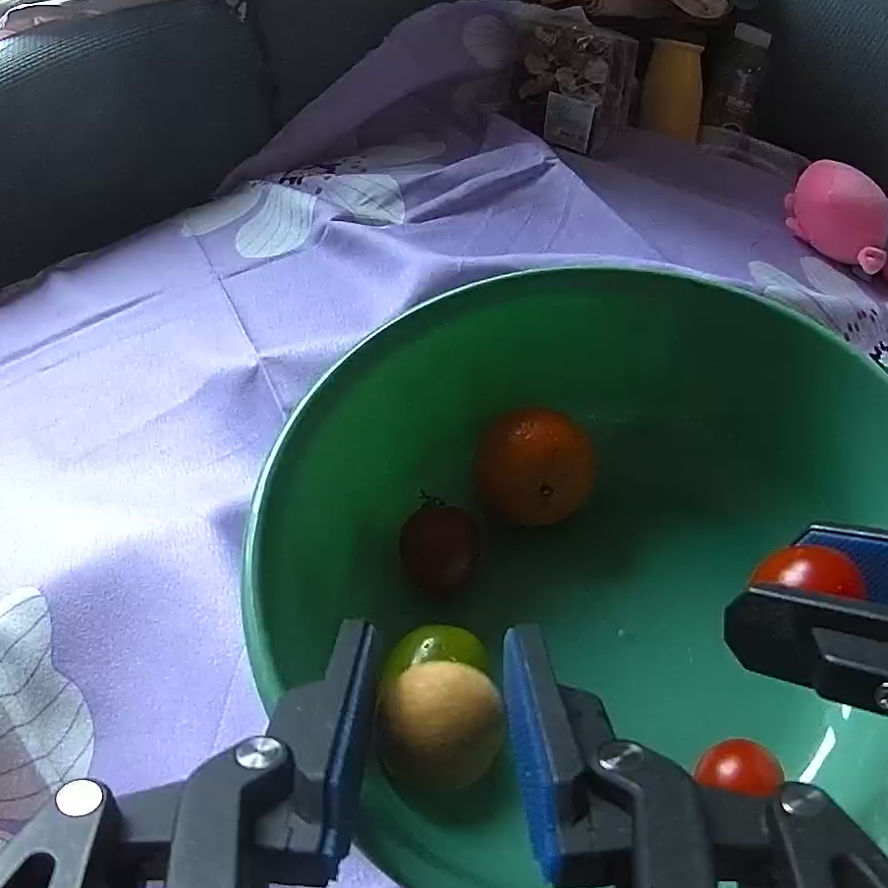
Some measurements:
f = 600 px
Prompt: If the photo is rotated 180 degrees, on which side of the tan round fruit at pixel [443, 718] does the red cherry tomato at pixel [738, 763] appear, left or right?
Response: Left

Prompt: Trimming the image upward from its lower edge, which of the red cherry tomato at pixel [738, 763] or the tangerine at pixel [535, 453] is the first to be trimmed off?
Response: The red cherry tomato

Prompt: Which way does the red cherry tomato at pixel [738, 763] travel if it's shoved inward, toward the photo's middle, left or right?
Response: Left

Prompt: Would the left arm have the shorter reach to the green bowl at pixel [738, 426], if arms stood at the photo's left and right edges?
Response: No

Prompt: Treating the picture as a map oriented with south at the top, which is further south: the tangerine at pixel [535, 453] or the red cherry tomato at pixel [738, 763]?
Response: The tangerine

Prompt: If the green bowl at pixel [738, 426] slid sideways at a constant speed, which way, right or left, would get it out of the photo later?
Response: Left

